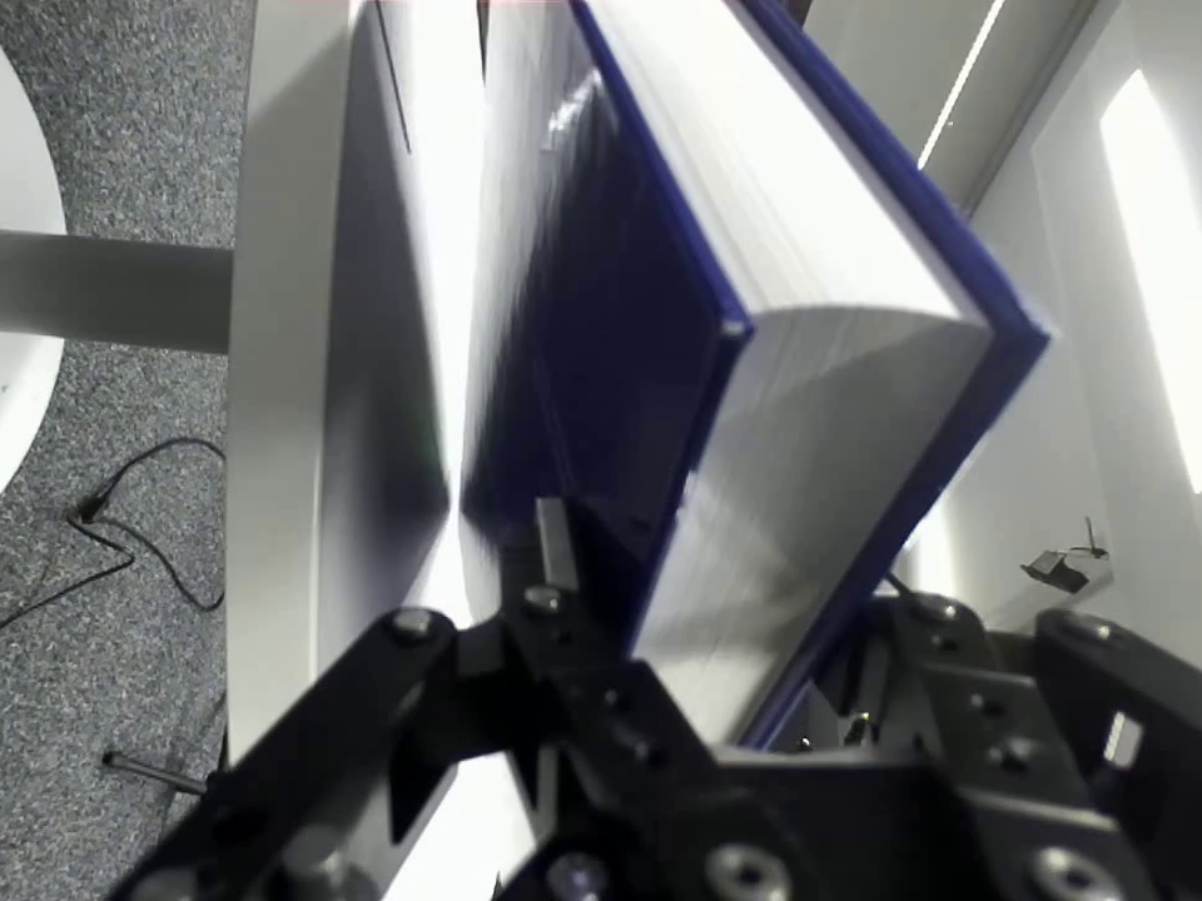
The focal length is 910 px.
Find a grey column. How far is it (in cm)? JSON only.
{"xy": [54, 289], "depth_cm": 75.0}
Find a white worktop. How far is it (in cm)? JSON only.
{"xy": [276, 374], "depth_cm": 19.5}
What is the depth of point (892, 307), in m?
0.105
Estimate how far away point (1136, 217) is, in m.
3.001
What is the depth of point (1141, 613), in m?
2.623
